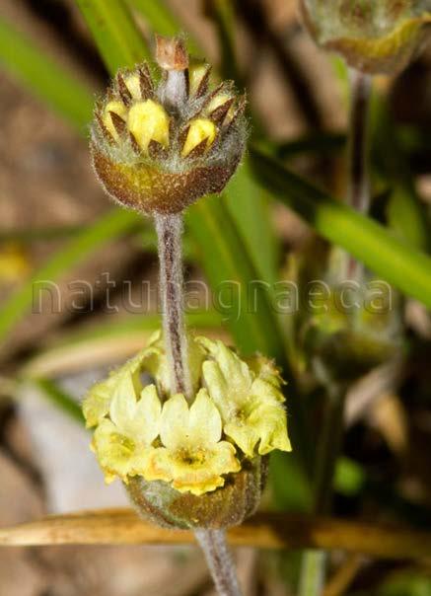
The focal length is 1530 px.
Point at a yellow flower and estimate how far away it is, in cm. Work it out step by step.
Pixel: (168, 133)
Endpoints: (122, 204), (209, 68)
Apparent size = √((209 - 122)² + (204 - 68)²) = 161 px
Actual size ≈ 1.5 cm
Distance from the camera = focal length × actual size / apparent size = 1530 × 1.5 / 161 = 14.3 cm
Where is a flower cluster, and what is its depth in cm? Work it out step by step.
Pixel: (181, 424)
Endpoints: (95, 430), (284, 407)
Apparent size = √((284 - 95)² + (430 - 407)²) = 190 px
Actual size ≈ 2.0 cm
Distance from the camera = focal length × actual size / apparent size = 1530 × 2.0 / 190 = 16.1 cm
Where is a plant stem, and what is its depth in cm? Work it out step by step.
Pixel: (184, 380)
Endpoints: (161, 217), (223, 593)
Apparent size = √((223 - 161)² + (593 - 217)²) = 381 px
Actual size ≈ 3.9 cm
Distance from the camera = focal length × actual size / apparent size = 1530 × 3.9 / 381 = 15.7 cm
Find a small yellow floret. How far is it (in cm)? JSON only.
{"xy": [148, 123], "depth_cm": 14.2}
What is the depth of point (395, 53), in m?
0.196
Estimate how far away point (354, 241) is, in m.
0.195
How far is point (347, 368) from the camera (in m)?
0.222
